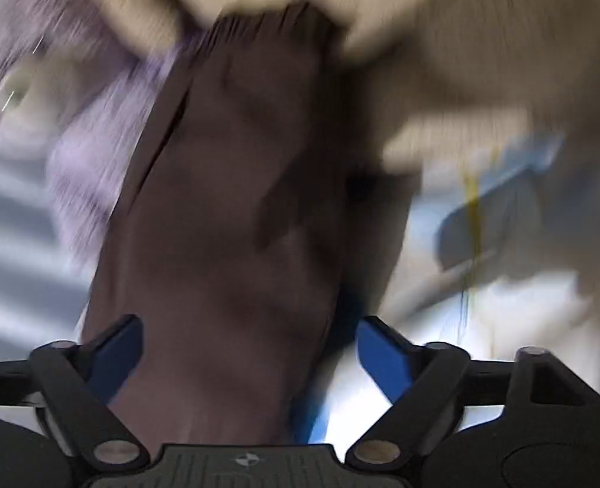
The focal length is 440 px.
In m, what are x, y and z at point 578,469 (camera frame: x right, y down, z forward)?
(0.043, 0.034, 0.050)

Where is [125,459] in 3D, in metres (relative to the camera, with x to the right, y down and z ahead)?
(-0.024, 0.031, 0.054)

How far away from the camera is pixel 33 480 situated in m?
0.044

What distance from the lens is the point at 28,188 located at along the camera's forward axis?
416mm

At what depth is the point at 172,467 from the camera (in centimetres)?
5.3

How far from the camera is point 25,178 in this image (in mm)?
412

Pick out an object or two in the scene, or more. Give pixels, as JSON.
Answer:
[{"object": "ribbed cuff", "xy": [271, 23]}, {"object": "brown sleeve", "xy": [236, 204]}]

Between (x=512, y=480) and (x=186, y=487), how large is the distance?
0.045 metres

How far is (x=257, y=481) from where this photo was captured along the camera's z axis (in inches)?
2.07

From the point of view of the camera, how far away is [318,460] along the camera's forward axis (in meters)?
0.057

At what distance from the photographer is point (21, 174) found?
40.9 cm

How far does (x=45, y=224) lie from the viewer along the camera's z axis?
17.10 inches
